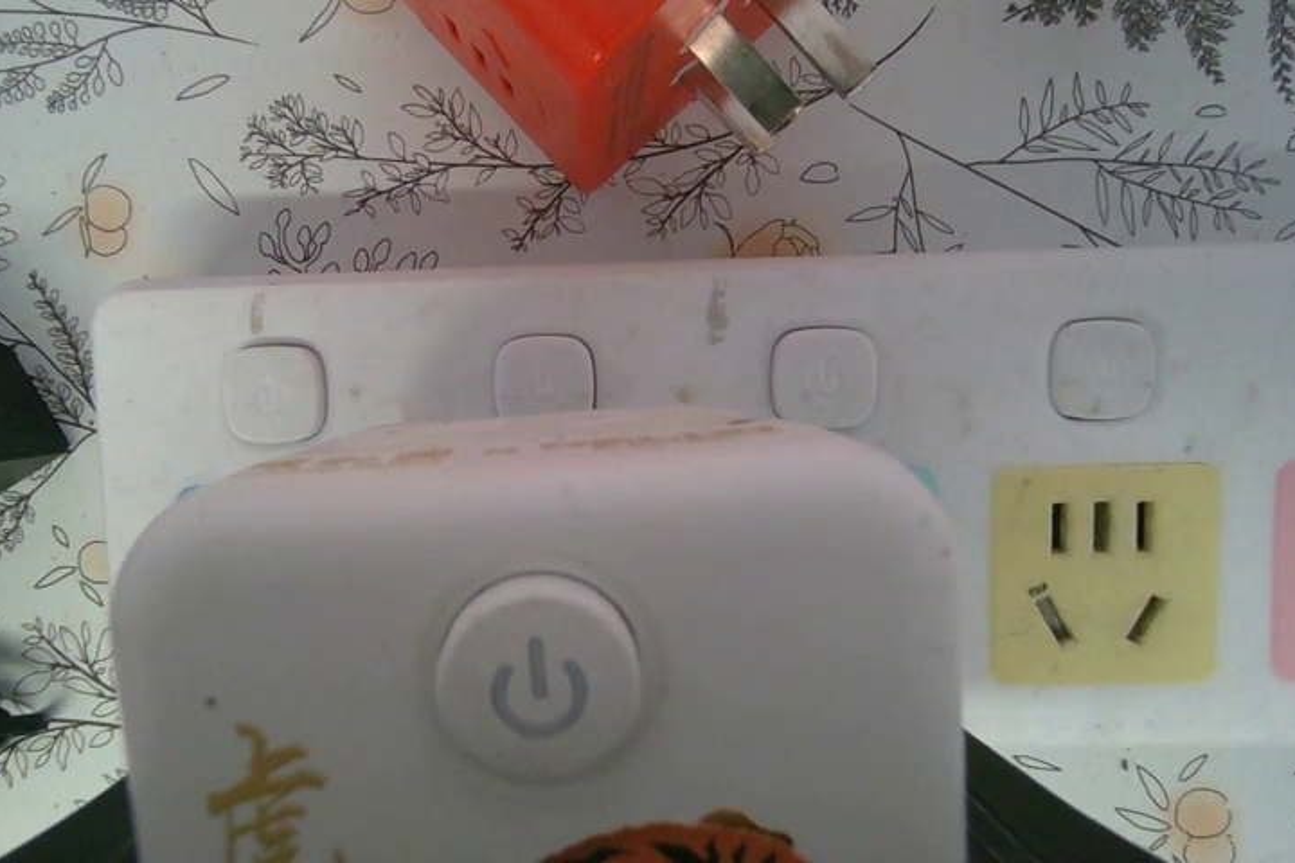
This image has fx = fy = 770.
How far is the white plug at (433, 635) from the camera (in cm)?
5.0
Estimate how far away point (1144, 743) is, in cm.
11.8
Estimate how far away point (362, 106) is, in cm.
14.5
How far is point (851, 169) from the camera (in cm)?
14.3
